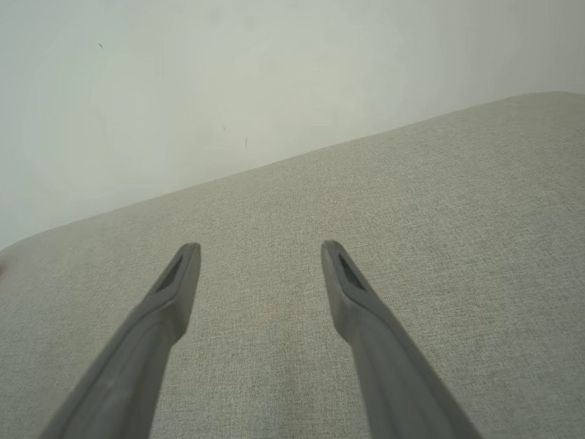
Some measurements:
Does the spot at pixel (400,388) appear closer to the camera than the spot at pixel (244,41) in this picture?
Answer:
yes
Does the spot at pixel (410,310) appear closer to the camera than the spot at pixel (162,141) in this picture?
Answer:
yes
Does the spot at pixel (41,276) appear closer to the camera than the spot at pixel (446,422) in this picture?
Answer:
no
